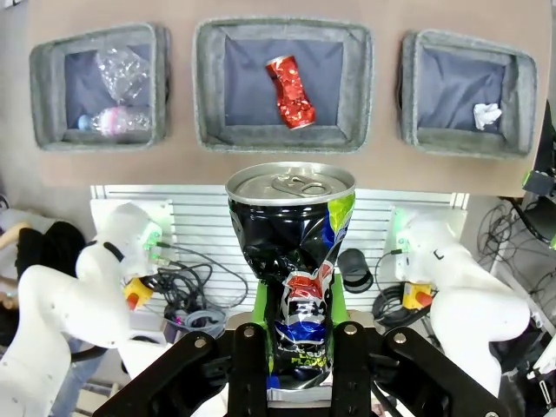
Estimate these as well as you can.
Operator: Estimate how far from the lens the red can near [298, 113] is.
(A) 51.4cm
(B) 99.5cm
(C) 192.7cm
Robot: A
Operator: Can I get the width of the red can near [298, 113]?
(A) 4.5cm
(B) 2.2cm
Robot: A
